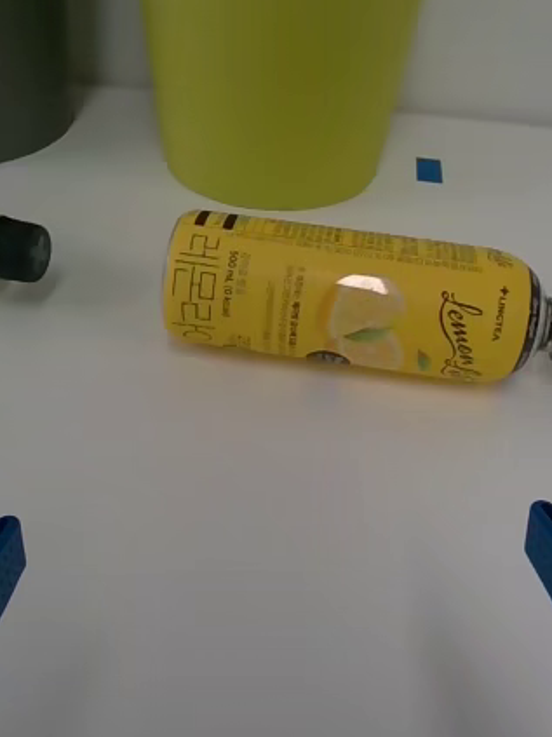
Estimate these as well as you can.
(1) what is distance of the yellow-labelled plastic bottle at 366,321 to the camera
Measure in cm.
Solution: The yellow-labelled plastic bottle at 366,321 appears at a camera distance of 29.8 centimetres.
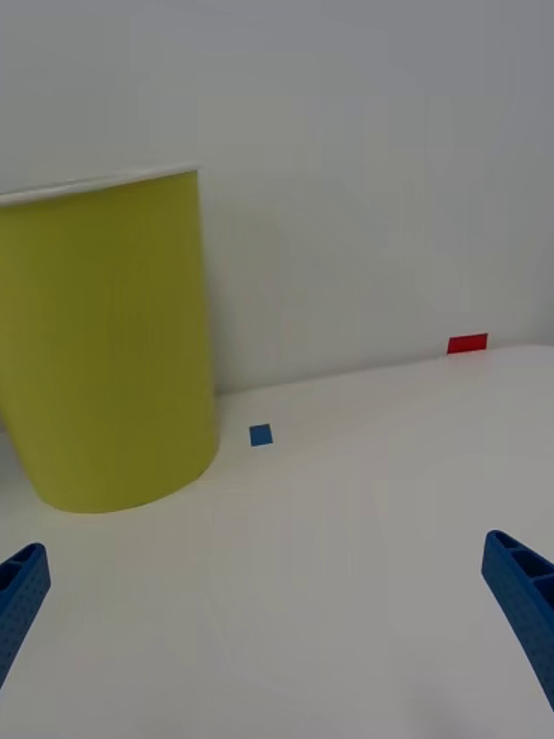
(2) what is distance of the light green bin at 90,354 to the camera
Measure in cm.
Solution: The light green bin at 90,354 appears at a camera distance of 37.7 centimetres.
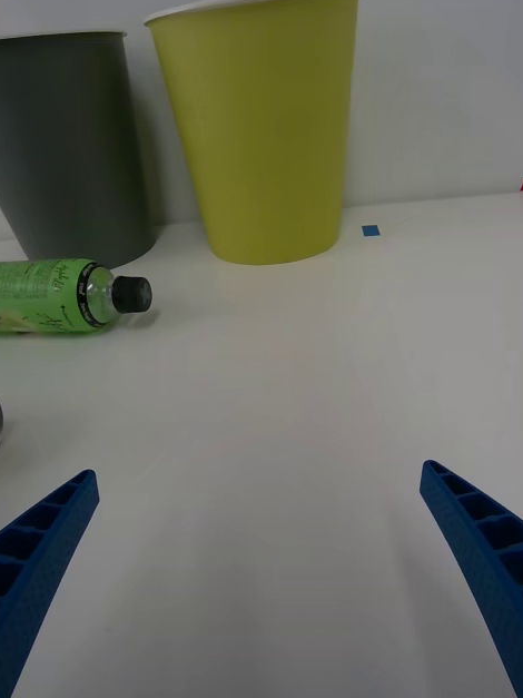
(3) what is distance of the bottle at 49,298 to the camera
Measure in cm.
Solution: The bottle at 49,298 appears at a camera distance of 35.4 centimetres.
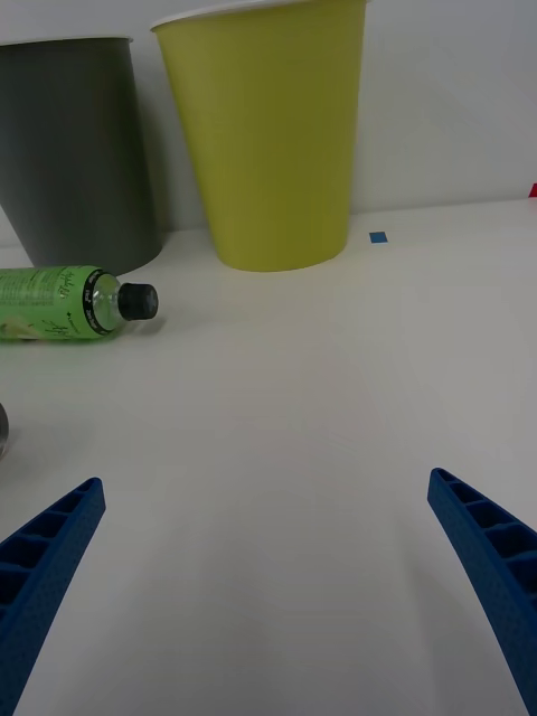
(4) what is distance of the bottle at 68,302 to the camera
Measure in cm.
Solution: The bottle at 68,302 appears at a camera distance of 35.2 centimetres.
